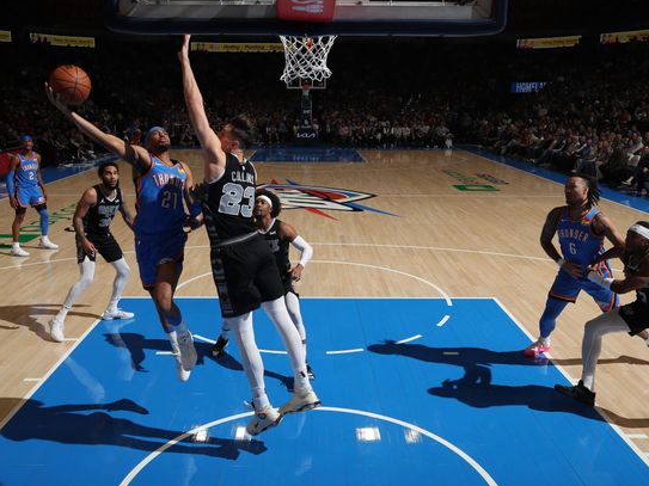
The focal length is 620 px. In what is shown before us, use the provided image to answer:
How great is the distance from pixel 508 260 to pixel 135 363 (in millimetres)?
6181

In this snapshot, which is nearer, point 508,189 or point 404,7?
point 404,7

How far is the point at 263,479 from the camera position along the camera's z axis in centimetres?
406

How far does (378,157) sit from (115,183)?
2016 cm

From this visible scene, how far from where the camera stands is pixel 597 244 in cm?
551

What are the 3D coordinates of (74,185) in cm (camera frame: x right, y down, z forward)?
(-711, -163, 1734)

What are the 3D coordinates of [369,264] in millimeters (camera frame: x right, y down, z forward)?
(687, 322, 9461)

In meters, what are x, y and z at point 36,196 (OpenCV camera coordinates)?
(-4.53, -0.73, 9.58)

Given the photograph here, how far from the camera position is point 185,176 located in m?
5.05

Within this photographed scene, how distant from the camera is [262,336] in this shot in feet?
21.1

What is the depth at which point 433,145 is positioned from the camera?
30.6 metres

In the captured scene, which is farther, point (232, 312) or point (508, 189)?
point (508, 189)

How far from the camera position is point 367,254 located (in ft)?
32.9

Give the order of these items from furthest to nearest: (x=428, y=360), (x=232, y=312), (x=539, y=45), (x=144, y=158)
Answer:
(x=539, y=45)
(x=428, y=360)
(x=144, y=158)
(x=232, y=312)

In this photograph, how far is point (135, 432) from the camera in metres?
4.57

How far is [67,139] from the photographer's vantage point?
78.6 ft

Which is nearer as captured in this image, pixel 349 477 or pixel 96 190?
pixel 349 477

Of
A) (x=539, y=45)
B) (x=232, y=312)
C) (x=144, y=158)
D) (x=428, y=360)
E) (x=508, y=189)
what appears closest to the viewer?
(x=232, y=312)

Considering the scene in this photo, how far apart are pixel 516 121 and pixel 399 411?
2837 centimetres

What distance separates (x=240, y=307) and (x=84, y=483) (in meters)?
1.50

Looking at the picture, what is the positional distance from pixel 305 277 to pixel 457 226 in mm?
4710

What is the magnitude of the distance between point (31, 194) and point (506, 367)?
7.50 m

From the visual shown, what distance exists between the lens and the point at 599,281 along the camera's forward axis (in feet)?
16.9
